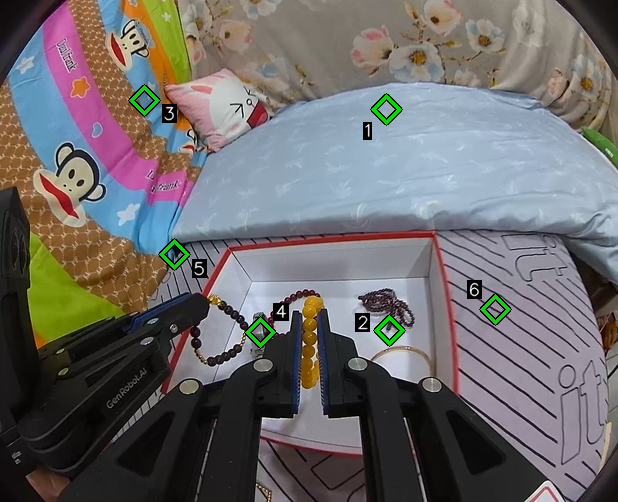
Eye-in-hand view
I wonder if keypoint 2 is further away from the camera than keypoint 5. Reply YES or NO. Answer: NO
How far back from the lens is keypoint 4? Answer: roughly 238 mm
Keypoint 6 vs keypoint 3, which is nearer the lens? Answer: keypoint 6
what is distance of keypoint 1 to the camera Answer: roughly 591 mm
